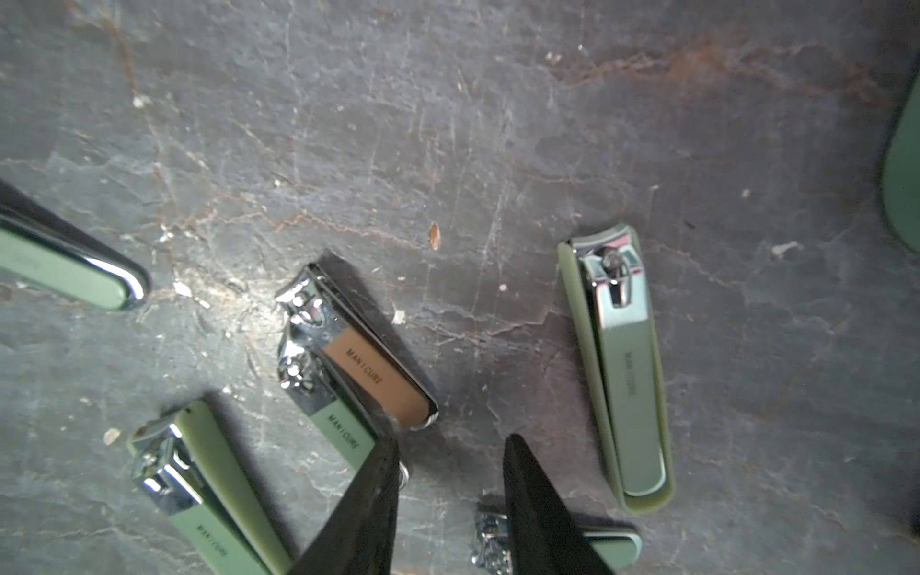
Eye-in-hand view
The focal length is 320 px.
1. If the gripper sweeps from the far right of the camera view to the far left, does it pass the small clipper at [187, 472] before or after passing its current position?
after
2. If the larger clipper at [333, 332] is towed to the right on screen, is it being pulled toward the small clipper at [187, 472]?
no
